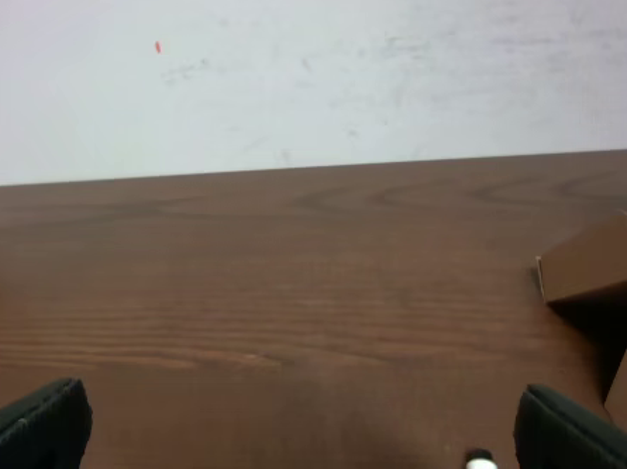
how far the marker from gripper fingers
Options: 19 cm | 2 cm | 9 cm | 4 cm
19 cm

